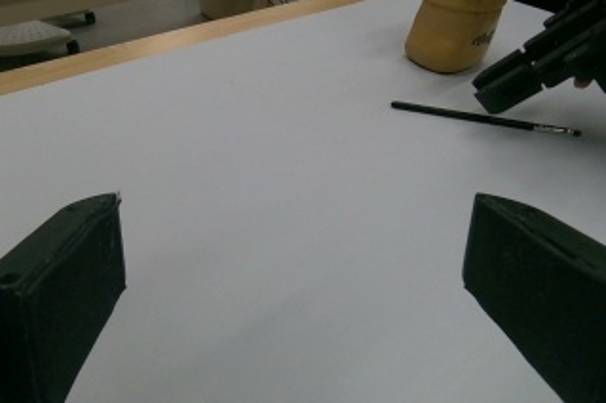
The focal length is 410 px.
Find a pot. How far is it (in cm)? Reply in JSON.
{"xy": [456, 19], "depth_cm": 37.4}
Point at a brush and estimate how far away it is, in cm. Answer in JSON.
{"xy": [485, 118], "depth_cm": 34.2}
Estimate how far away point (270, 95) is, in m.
0.376
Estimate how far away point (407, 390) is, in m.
0.186
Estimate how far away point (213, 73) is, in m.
0.408
